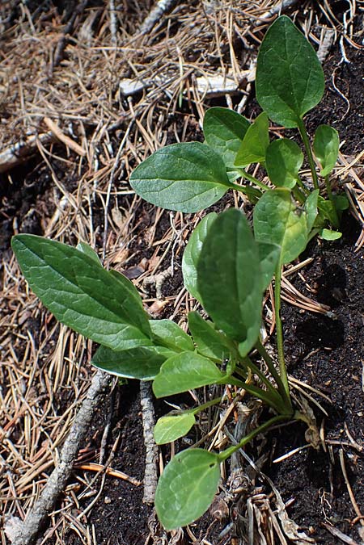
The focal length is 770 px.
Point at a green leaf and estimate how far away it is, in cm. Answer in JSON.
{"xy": [231, 278], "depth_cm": 24.9}
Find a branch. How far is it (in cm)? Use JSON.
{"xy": [148, 442], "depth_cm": 32.4}
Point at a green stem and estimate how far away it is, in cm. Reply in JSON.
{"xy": [279, 329], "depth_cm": 29.7}
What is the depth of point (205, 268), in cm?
25.0
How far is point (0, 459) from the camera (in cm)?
36.3
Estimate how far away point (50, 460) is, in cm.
35.0
